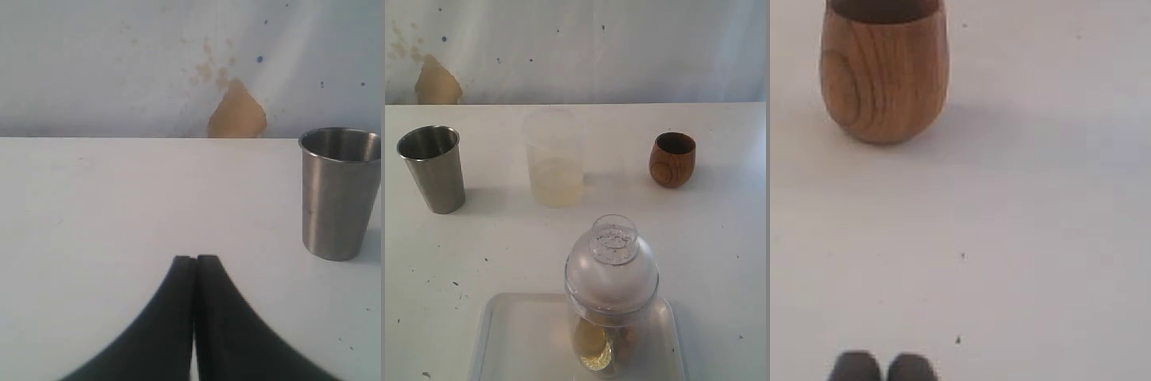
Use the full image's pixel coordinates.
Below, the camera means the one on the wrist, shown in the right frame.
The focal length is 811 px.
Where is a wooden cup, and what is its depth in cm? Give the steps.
Pixel: (886, 62)
Endpoints: (820, 63), (948, 63)
Size in the image = 948 − 820 = 128 px
Actual size ≈ 7.6 cm
Depth = focal length × actual size / size in the image = 811 × 7.6 / 128 = 48.2 cm
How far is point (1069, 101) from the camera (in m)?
0.551
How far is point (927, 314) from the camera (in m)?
0.382
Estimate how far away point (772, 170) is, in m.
0.486
